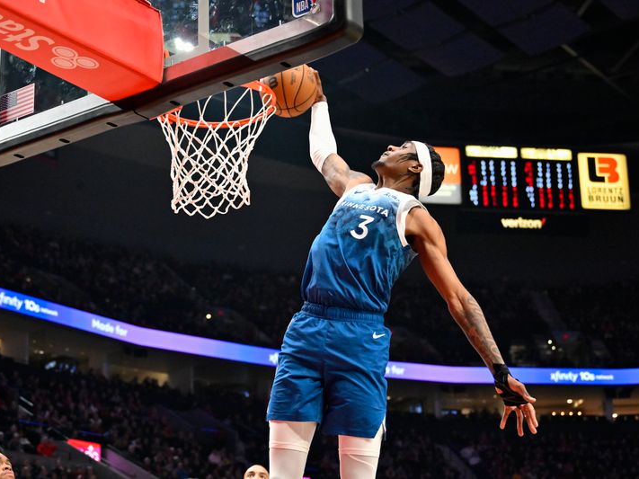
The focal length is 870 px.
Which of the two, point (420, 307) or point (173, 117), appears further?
point (420, 307)

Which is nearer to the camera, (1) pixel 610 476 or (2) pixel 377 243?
(2) pixel 377 243

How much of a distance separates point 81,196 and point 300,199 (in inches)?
245

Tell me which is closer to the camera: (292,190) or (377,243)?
(377,243)

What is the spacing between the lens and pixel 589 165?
58.9 feet

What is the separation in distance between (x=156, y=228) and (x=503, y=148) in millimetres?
9450

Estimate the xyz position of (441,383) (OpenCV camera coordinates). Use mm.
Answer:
(3496, 4113, 24878)

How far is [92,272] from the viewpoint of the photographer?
64.8 feet

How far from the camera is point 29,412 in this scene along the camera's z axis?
1543 cm

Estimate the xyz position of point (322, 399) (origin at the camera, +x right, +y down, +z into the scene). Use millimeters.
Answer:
(10, 597, 3252)

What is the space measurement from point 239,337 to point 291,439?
17.8 metres

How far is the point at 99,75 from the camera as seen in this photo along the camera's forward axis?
384cm

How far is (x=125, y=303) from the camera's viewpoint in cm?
1975

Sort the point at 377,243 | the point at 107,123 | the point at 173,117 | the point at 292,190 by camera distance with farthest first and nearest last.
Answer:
1. the point at 292,190
2. the point at 173,117
3. the point at 107,123
4. the point at 377,243

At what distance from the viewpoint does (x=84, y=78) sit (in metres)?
3.87

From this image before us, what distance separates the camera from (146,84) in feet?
12.7

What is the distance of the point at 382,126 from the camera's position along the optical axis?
2486 centimetres

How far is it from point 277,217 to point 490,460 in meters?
8.62

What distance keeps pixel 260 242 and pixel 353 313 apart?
2097cm

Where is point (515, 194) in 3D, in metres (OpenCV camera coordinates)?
(3.83, -0.88, 16.98)

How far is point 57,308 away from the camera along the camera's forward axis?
1753 cm

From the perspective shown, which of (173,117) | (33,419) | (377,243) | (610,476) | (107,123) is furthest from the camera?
(610,476)

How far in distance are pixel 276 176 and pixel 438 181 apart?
20605 millimetres
